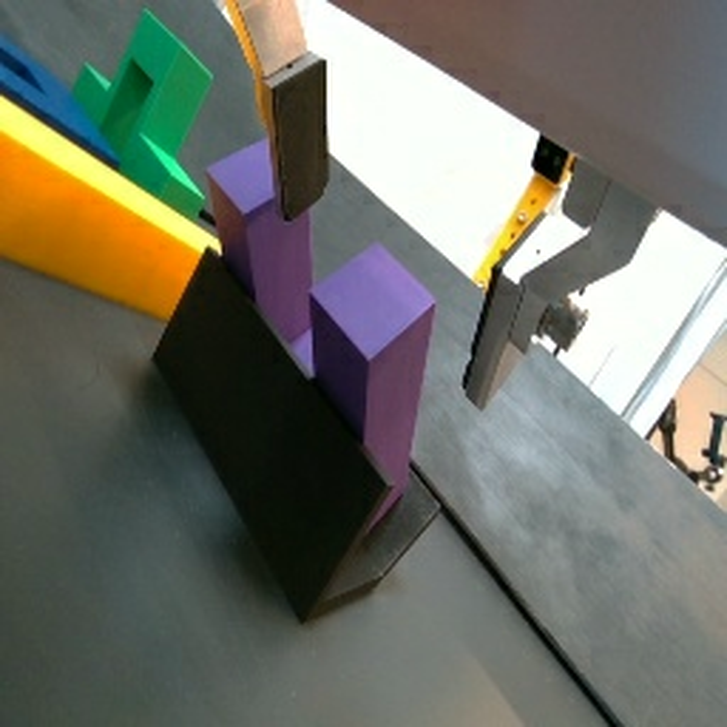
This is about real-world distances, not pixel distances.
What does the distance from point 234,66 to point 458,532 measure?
498 mm

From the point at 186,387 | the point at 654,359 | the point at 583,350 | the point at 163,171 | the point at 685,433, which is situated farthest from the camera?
the point at 685,433

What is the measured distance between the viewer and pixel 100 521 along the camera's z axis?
0.124m

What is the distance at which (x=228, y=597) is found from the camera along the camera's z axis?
0.139 metres

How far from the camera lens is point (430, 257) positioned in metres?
0.535

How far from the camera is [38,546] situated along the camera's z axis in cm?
10.6

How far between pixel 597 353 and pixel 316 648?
493 millimetres

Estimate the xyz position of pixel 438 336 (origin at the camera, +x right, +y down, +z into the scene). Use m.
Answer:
(0.088, -0.024, 0.468)

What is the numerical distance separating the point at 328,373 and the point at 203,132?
445mm

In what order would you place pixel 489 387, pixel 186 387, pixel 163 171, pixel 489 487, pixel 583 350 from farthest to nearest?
pixel 583 350, pixel 489 487, pixel 163 171, pixel 186 387, pixel 489 387

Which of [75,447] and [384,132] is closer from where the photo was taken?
[75,447]

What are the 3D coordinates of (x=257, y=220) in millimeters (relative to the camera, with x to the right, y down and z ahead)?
(-38, -42, 171)

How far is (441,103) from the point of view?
28.18 inches

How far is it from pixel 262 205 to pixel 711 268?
1.714 feet

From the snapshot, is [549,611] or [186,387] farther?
[549,611]

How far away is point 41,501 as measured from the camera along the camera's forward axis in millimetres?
115

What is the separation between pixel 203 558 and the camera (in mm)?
143

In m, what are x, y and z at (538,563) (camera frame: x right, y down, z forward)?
(0.144, 0.117, 0.348)

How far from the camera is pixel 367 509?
5.85 inches

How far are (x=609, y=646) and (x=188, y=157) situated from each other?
52.7 centimetres

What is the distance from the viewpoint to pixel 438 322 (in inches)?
18.86

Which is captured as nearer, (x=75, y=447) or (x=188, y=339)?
(x=75, y=447)

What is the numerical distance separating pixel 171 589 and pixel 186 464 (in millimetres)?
51
